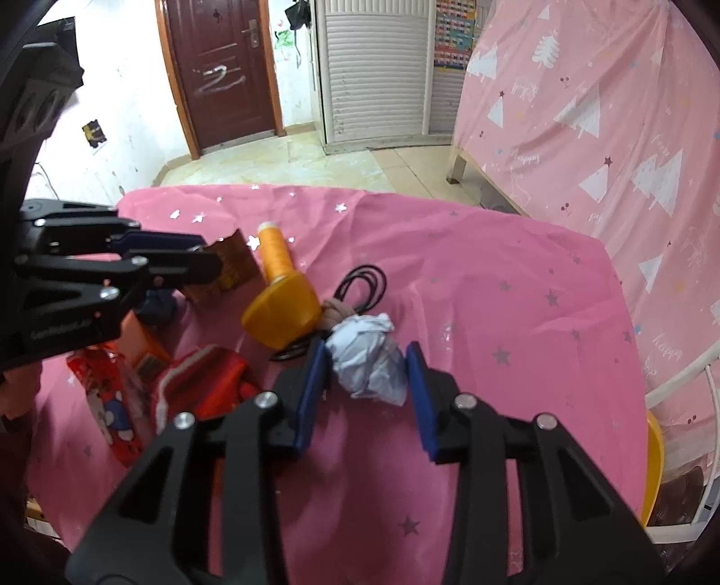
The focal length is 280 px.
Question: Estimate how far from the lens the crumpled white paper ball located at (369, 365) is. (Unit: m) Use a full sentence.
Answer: The distance from the camera to the crumpled white paper ball located at (369, 365) is 0.106 metres.

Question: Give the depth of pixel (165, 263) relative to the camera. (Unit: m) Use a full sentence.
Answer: The image puts pixel (165, 263) at a depth of 0.107 metres.

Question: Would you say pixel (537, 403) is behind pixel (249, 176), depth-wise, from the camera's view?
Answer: Nope

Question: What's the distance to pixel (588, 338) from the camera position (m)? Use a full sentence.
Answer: The depth at pixel (588, 338) is 0.135 metres.

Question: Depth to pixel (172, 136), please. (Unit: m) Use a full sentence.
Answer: The camera is separated from pixel (172, 136) by 1.746 metres.

